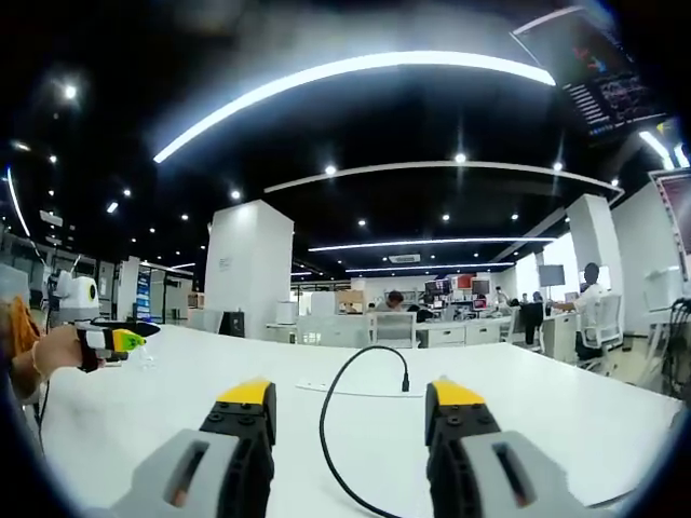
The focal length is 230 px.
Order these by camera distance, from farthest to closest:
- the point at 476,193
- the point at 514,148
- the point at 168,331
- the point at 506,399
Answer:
the point at 476,193, the point at 514,148, the point at 168,331, the point at 506,399

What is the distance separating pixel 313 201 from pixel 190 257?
4217 mm

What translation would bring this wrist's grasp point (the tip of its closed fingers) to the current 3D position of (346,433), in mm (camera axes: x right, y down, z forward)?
(-16, 192, 162)

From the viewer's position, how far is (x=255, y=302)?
2905 millimetres

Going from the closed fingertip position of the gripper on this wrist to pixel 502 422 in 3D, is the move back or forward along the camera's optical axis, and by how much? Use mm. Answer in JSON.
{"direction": "forward", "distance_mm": 117}

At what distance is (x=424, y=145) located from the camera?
2467 millimetres

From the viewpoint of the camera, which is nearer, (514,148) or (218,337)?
(218,337)

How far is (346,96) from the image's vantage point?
1.812m

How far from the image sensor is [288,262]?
3749 mm

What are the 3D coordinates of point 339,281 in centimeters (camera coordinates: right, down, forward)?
(-22.9, 19.4, 547.9)

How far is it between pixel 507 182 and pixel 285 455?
4.162 meters

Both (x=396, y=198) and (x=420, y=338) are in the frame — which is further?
(x=396, y=198)

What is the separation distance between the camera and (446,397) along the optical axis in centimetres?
8.3

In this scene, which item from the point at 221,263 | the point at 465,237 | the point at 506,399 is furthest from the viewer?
the point at 465,237

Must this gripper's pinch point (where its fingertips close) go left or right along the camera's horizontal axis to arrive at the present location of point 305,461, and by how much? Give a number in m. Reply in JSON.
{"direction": "left", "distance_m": 0.066}

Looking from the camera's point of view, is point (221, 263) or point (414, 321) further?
point (221, 263)

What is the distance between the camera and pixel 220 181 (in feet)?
9.918

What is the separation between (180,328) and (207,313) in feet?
0.900

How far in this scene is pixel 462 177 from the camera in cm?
303.4

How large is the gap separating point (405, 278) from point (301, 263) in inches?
102.33

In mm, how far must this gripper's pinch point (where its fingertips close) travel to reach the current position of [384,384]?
465

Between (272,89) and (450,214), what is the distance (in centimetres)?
396.8

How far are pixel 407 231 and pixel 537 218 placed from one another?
3230 millimetres

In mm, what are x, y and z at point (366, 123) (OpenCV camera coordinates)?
(198, -1706, 2198)

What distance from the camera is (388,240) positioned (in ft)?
17.927

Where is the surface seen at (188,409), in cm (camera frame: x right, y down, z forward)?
(-28.9, 24.5, 27.8)

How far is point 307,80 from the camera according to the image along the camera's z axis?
1.216 m
